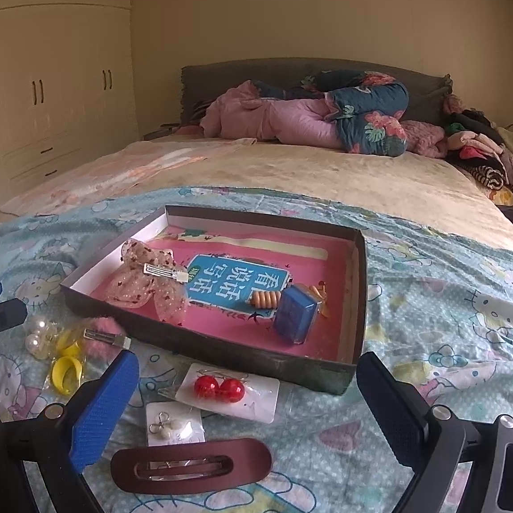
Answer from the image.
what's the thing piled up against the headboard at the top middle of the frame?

It's a bundled-up pink and dark teal floral bedding pile.

How far back from the lens is the small blue case @ (295, 314) in centimetres? A rough figure will do. Format: JSON

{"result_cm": 22}

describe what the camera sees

A gripper's two jaws reach over a bed where a shallow open box and assorted hair accessories sit on a light blue patterned cloth, with cabinets along the left wall.

Determine the physical width of the small blue case @ (295, 314). Give it in centimetres. A rough figure will do. Format: JSON

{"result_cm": 3}

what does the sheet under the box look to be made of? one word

Fabric

Tell me how far into the scene the dark maroon barrette @ (192, 466) sits, measured from the camera. Give it in centimetres. A rough figure will do. Format: JSON

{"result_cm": 14}

